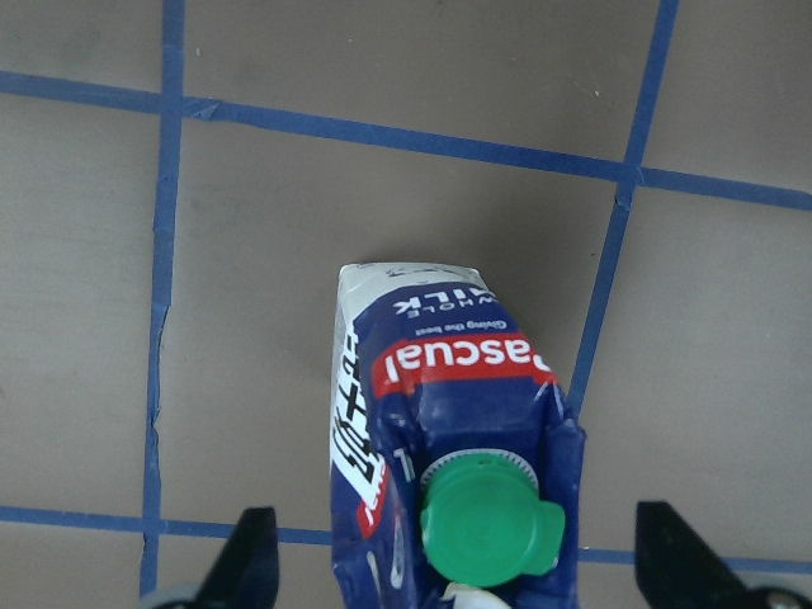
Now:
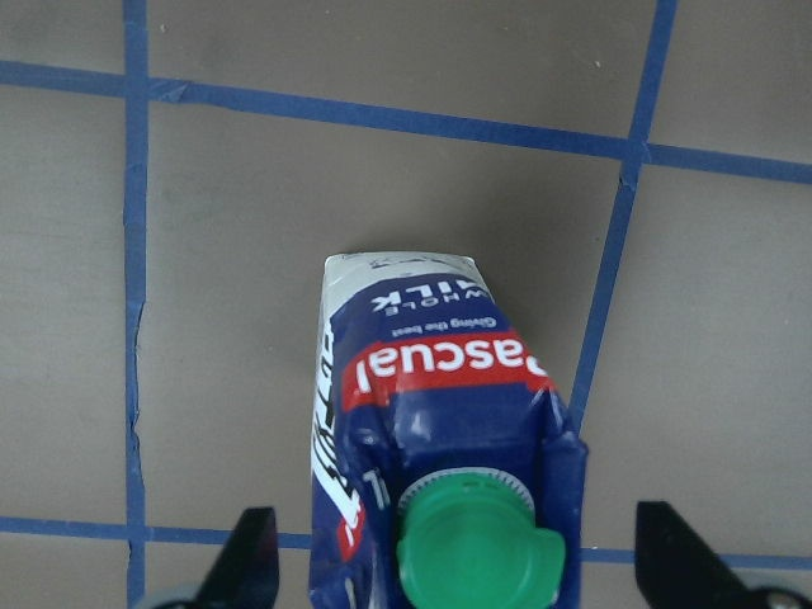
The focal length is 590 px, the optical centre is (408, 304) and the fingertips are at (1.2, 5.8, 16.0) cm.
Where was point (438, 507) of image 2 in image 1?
[457, 481]
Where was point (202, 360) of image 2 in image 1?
[222, 361]
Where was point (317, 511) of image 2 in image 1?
[337, 496]
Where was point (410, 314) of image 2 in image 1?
[430, 316]
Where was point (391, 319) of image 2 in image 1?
[413, 320]
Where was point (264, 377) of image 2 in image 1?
[280, 378]
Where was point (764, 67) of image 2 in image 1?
[749, 101]
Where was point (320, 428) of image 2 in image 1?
[341, 420]
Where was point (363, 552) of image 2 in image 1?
[383, 529]
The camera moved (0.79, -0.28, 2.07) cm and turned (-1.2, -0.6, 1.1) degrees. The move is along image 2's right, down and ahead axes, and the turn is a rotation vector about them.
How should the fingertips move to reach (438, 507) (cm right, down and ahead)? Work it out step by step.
In image 1: (457, 481)
Lens distortion: small
Corrected for the turn = (457, 481) rotated by (1.2, 0.6, -1.1) degrees = (466, 467)
Shift in y = 467 − 507 = -40 px
Pixels from centre = 467 − 304 = 163 px
Depth = (focal length × move down − pixels from centre × move ahead) ÷ shift = (590 × (-0.28) − 163 × 2.07) ÷ (-40) = (-165.2 − 337.41) ÷ (-40) = -502.61 ÷ (-40) = 12.6 cm
Right of the camera = (x − centre x) × depth ÷ focal length = (438 − 408) × 12.6 ÷ 590 = 0.6 cm
Down from the camera = (y − centre y) × depth ÷ focal length = (507 − 304) × 12.6 ÷ 590 = 4.3 cm
From the fingertips = (right, down, depth) − fingertips = (0.6, 4.3, 12.6) − (1.2, 5.8, 16.0) = (-0.6, -1.5, -3.4) cm
Between the fingers? maybe
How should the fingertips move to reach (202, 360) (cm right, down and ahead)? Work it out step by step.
In image 1: (222, 361)
Lens distortion: small
Corrected for the turn = (222, 361) rotated by (1.2, 0.6, -1.1) degrees = (230, 352)
Shift in x = 230 − 202 = 28 px
Pixels from centre = 230 − 408 = -178 px
Depth = (focal length × move right − pixels from centre × move ahead) ÷ shift = (590 × 0.79 − (-178) × 2.07) ÷ 28 = (466.1 − (-368.46)) ÷ 28 = 834.56 ÷ 28 = 29.8 cm
Right of the camera = (x − centre x) × depth ÷ focal length = (202 − 408) × 29.8 ÷ 590 = -10.4 cm
Down from the camera = (y − centre y) × depth ÷ focal length = (360 − 304) × 29.8 ÷ 590 = 2.8 cm
From the fingertips = (right, down, depth) − fingertips = (-10.4, 2.8, 29.8) − (1.2, 5.8, 16.0) = (-11.6, -3.0, 13.8) cm
Between the fingers? no
